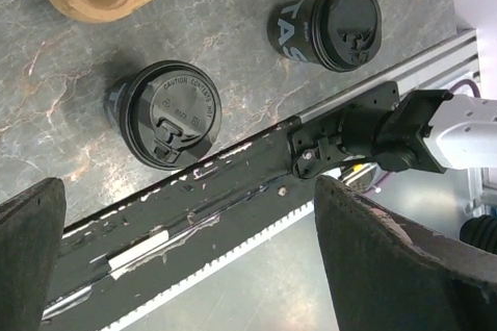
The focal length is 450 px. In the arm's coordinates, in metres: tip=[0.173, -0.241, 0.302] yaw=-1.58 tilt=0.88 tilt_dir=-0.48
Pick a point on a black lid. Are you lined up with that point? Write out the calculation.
Black lid: at (172, 115)
Spot straight below the gripper: (31, 117)
Offset right in the picture ≈ 0.091 m
Offset up in the picture ≈ 0.006 m
Picture right, in the arm's axes = (cos(yaw), sin(yaw)) = (cos(-1.58), sin(-1.58)) = (-0.009, -1.000)
Picture up, in the arm's axes = (-sin(yaw), cos(yaw)) = (1.000, -0.009)
Move = offset right × picture right + offset up × picture up = 0.091 × (-0.009, -1.000) + 0.006 × (1.000, -0.009) = (0.005, -0.091) m
Target = tip + move = (0.173, -0.241) + (0.005, -0.091) = (0.178, -0.332) m
Length of the move = √(0.005² + (-0.091)²) = 0.091 m
Lined up (within 0.02 m)? 0.091 ≥ 0.02, so no
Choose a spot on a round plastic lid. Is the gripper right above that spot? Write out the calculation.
Round plastic lid: at (349, 10)
Spot straight below the gripper: (31, 117)
Offset right in the picture ≈ 0.281 m
Offset up in the picture ≈ 0.100 m
Picture right, in the arm's axes = (cos(yaw), sin(yaw)) = (cos(-1.58), sin(-1.58)) = (-0.009, -1.000)
Picture up, in the arm's axes = (-sin(yaw), cos(yaw)) = (1.000, -0.009)
Move = offset right × picture right + offset up × picture up = 0.281 × (-0.009, -1.000) + 0.100 × (1.000, -0.009) = (0.097, -0.282) m
Target = tip + move = (0.173, -0.241) + (0.097, -0.282) = (0.270, -0.523) m
Length of the move = √(0.097² + (-0.282)²) = 0.298 m
Lined up (within 0.02 m)? 0.298 ≥ 0.02, so no
